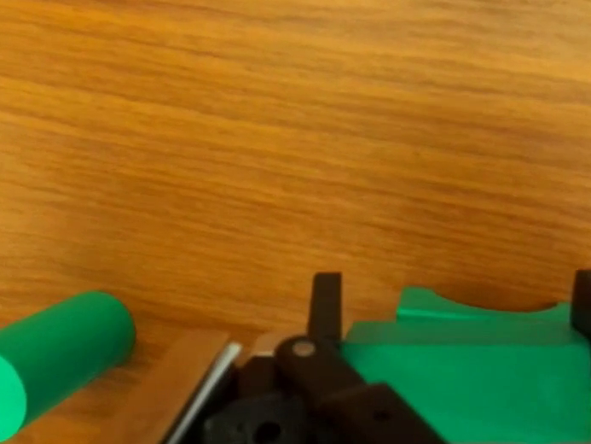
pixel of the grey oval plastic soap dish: Not in this picture.
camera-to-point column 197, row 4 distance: 227 mm.
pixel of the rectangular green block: column 489, row 390
